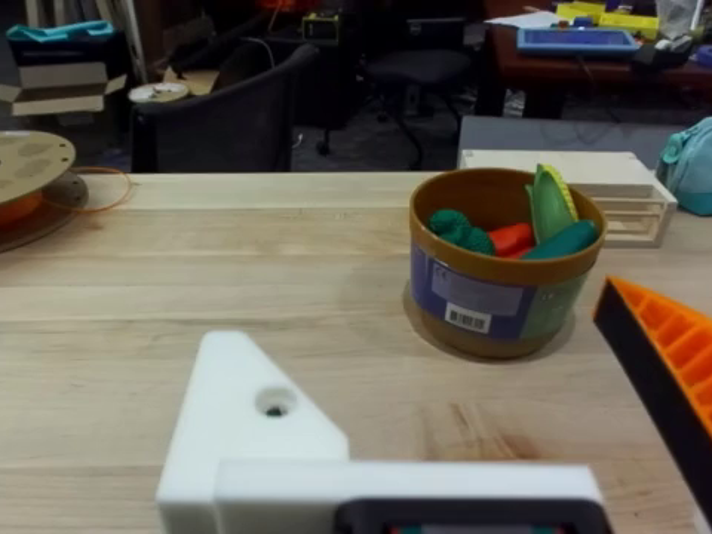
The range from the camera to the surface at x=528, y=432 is 14 in.
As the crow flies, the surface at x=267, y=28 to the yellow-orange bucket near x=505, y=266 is 123 in.
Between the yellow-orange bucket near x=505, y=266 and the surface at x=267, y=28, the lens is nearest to the yellow-orange bucket near x=505, y=266.
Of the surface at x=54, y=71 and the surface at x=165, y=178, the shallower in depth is the surface at x=165, y=178.
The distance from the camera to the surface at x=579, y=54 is 56 in.
